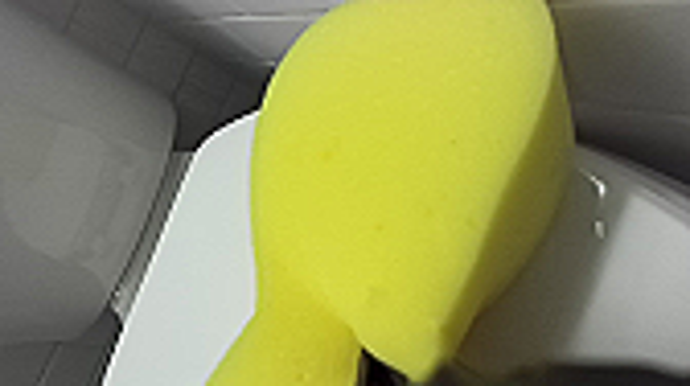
(1) So how far away from us is the surface at column 80, row 195 in this picture? (Unit: inches)
Solution: 14.8
(2) Looking at this photo, what's the depth of the surface at column 104, row 293? (Unit: inches)
Solution: 16.6
(3) Tell me how far into the scene the surface at column 22, row 293 sits, measured from the camera. (Unit: inches)
Solution: 14.8
(4) Determine the distance from the surface at column 182, row 59 to the surface at column 117, row 133. (Unit: inches)
Solution: 6.6
(5) Which of the surface at column 182, row 59 and the surface at column 117, row 133 is at the front, depth-wise?
Solution: surface at column 117, row 133
